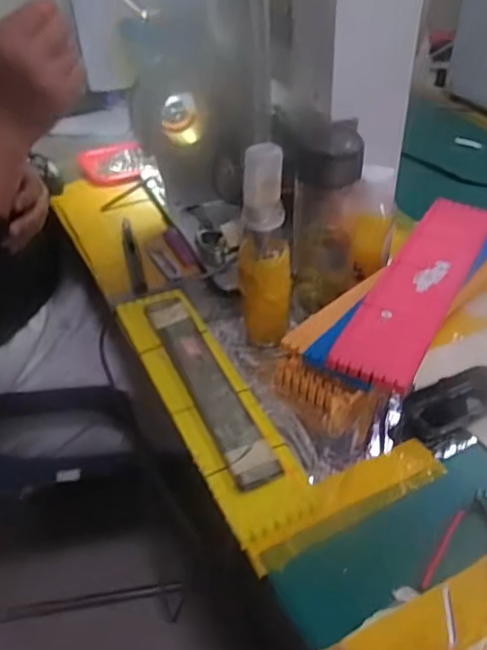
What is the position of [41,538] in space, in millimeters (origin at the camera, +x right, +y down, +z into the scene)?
(-443, 480, 1233)

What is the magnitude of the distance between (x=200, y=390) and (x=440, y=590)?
11.63 inches

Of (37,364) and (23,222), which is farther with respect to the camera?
(37,364)

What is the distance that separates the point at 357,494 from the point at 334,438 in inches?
2.71

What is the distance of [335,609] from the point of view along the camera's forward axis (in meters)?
0.401

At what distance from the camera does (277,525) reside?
456 mm

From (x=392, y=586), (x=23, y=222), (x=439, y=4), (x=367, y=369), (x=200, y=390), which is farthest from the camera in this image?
(x=439, y=4)

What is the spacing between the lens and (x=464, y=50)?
3.977ft

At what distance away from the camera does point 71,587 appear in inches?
48.98

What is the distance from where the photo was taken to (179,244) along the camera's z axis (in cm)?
84.1

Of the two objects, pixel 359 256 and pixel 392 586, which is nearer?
pixel 392 586

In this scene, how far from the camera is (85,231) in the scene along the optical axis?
35.14 inches

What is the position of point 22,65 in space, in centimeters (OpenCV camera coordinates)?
(-21.6, -25.1, 63.6)

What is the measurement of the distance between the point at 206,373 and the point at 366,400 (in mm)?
171

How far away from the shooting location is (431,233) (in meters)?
0.690

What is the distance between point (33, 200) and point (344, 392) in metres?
0.485

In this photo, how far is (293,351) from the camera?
58.1cm

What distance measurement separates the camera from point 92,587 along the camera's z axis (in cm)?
125.1

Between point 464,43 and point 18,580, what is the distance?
1.491 metres

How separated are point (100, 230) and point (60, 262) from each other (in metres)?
0.145

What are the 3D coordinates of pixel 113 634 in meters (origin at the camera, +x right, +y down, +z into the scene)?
(-0.268, 0.642, 1.102)

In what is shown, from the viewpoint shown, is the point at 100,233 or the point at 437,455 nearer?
the point at 437,455

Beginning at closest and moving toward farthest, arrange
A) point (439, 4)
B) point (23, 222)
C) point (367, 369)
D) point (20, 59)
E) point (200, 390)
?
point (367, 369) → point (200, 390) → point (20, 59) → point (23, 222) → point (439, 4)
